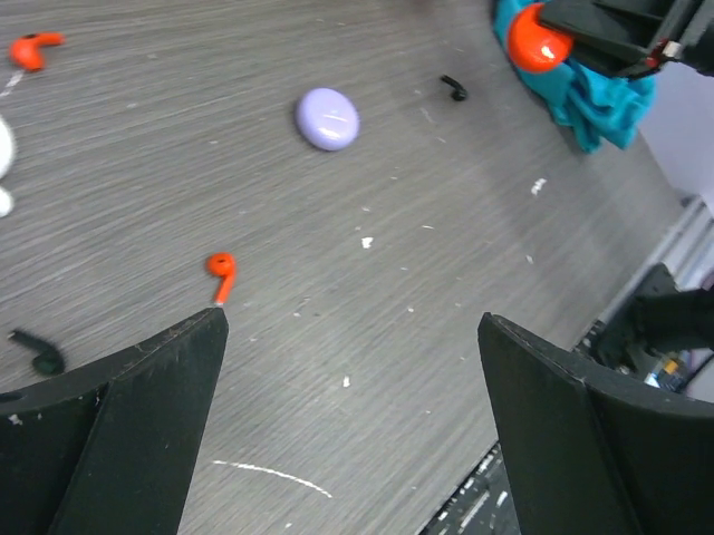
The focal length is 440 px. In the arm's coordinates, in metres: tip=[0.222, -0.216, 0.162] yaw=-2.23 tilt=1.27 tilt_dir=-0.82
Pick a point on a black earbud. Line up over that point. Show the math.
Black earbud: at (460, 94)
Spot straight below the gripper: (241, 366)
Error right in the image ≈ 0.183 m
Error up in the image ≈ 0.273 m
Image right, in the arm's axes = (cos(yaw), sin(yaw)) = (cos(-2.23), sin(-2.23)) = (-0.612, -0.790)
Image up, in the arm's axes = (-sin(yaw), cos(yaw)) = (0.790, -0.612)
Move = error right * image right + error up * image up = 0.183 * (-0.612, -0.790) + 0.273 * (0.790, -0.612) = (0.104, -0.312) m
Goal = tip + move = (0.222, -0.216) + (0.104, -0.312) = (0.326, -0.528) m
Length of the move = sqrt(0.104^2 + (-0.312)^2) = 0.329 m
Lined up to begin with (within 0.02 m)? 0.329 >= 0.02, so no
